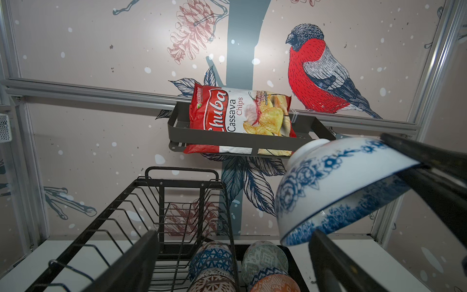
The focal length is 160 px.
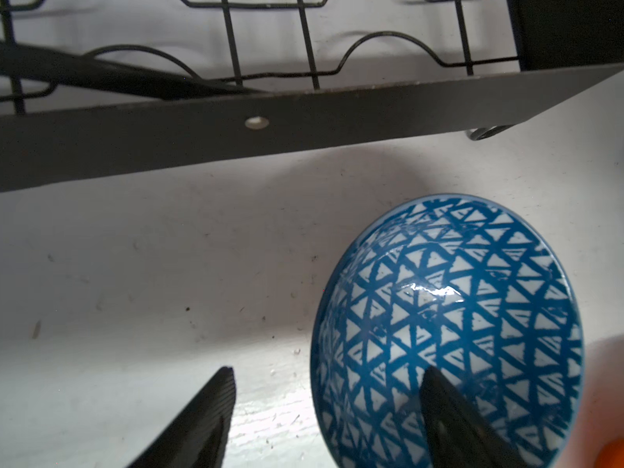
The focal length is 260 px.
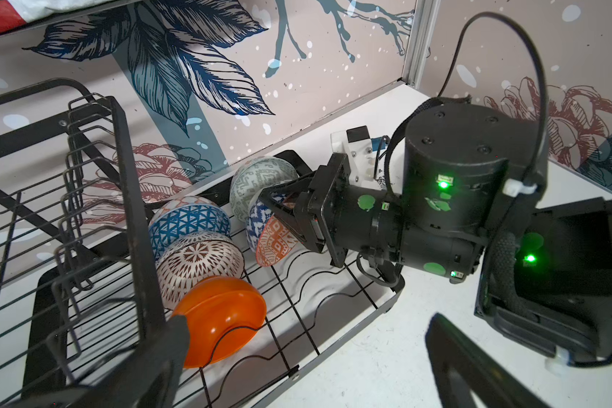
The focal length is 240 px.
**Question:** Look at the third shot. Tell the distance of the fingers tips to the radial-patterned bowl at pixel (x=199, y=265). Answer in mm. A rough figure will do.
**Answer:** ~253 mm

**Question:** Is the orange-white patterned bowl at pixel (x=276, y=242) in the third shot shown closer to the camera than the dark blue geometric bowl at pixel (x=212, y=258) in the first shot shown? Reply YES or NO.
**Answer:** YES

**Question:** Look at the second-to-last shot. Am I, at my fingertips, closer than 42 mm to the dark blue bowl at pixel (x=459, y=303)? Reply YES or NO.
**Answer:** NO

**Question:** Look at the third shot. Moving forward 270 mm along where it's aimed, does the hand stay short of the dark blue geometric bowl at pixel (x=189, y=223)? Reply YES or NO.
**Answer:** NO

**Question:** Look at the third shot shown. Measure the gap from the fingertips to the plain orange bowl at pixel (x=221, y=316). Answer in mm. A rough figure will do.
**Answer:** ~246 mm

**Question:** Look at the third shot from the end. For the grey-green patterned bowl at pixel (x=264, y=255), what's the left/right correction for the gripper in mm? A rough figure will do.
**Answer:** right: 81 mm

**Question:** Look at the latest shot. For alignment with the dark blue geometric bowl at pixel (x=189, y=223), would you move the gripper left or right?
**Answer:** left

